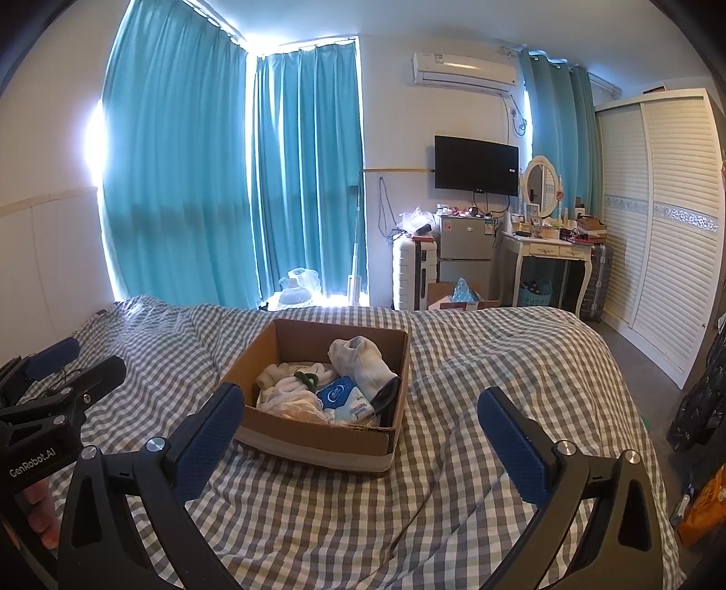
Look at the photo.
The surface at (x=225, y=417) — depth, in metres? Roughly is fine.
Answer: Its depth is about 0.09 metres.
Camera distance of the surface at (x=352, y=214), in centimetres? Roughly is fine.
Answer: Roughly 223 centimetres.
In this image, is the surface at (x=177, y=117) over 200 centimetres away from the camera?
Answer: no
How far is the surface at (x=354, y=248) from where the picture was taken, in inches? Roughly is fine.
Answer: 91 inches from the camera.
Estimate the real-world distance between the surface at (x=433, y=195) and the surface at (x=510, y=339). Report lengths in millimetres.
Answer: Around 1816 millimetres.
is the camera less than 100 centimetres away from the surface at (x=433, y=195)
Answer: no
